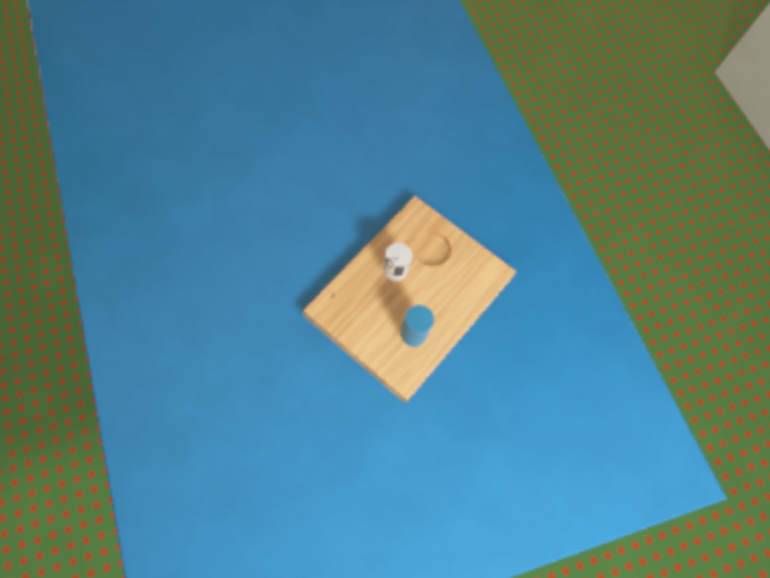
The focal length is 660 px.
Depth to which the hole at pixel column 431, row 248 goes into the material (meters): 0.010
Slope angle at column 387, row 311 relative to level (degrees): 0
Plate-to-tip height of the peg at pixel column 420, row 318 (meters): 0.052
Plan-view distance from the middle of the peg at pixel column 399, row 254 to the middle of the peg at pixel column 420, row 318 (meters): 0.081
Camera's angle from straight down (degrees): 23
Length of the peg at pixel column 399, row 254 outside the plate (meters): 0.040
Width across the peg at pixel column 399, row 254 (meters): 0.030
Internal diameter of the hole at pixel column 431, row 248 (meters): 0.048
